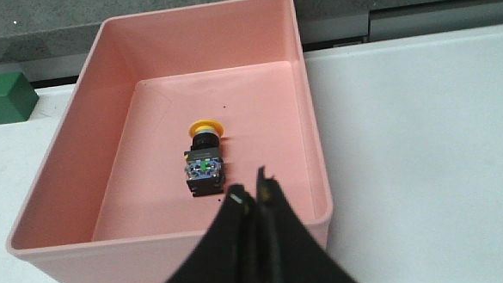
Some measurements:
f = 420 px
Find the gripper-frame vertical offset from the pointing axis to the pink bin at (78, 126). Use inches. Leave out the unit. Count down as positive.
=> 4
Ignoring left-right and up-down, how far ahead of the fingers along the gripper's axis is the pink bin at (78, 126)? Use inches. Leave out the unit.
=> 11
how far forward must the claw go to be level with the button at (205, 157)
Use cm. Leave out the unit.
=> 28
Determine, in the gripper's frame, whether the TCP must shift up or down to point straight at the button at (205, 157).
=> down
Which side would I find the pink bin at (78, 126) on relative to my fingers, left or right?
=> left
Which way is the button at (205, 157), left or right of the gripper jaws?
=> left
